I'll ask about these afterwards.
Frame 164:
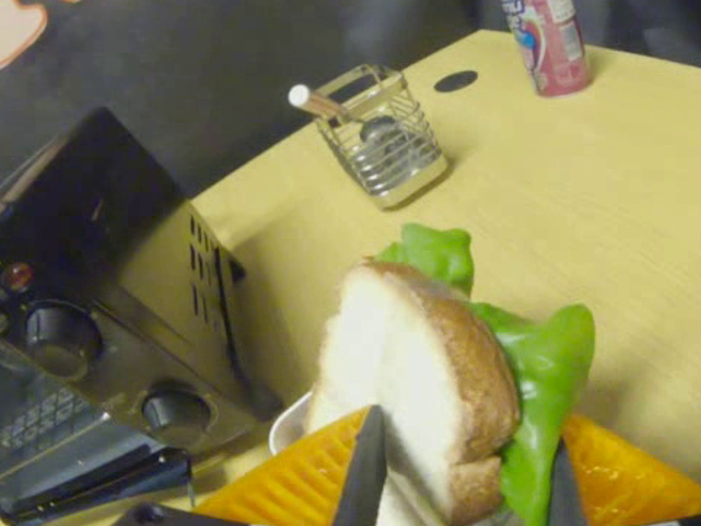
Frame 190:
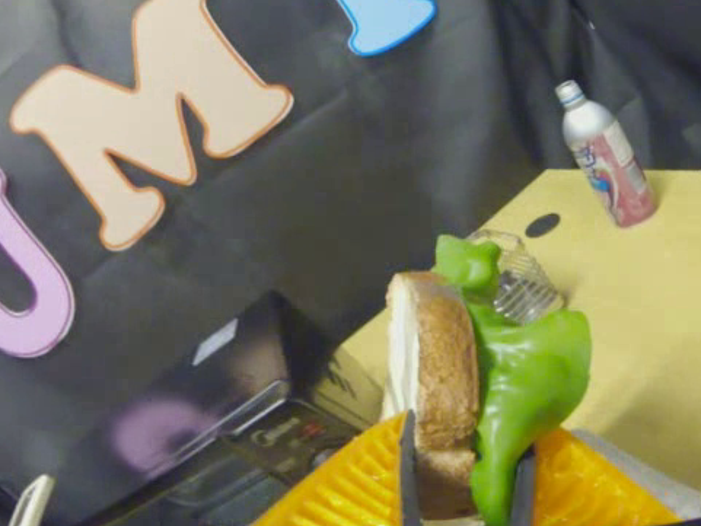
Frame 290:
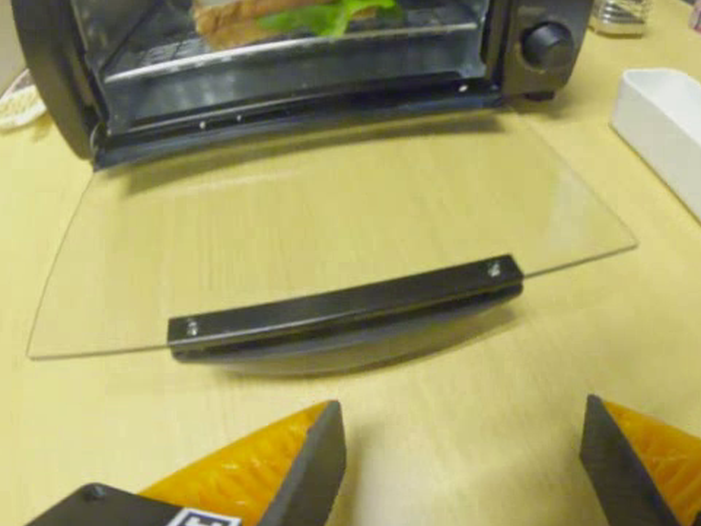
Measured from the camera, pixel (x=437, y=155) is 29.5 cm away.
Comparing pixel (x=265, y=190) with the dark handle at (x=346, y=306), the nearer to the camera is the dark handle at (x=346, y=306).
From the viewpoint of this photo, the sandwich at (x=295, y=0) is 23.9 cm away.
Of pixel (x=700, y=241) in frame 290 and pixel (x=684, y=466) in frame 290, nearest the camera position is pixel (x=684, y=466) in frame 290.
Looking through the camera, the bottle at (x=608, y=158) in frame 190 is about 43.7 cm away.
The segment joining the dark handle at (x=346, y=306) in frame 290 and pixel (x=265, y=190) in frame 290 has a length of 13.8 cm.
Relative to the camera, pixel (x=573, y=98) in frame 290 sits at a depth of 33.3 cm.
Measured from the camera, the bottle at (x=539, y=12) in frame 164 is 33.1 cm away.
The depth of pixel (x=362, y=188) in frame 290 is 28.0 cm.
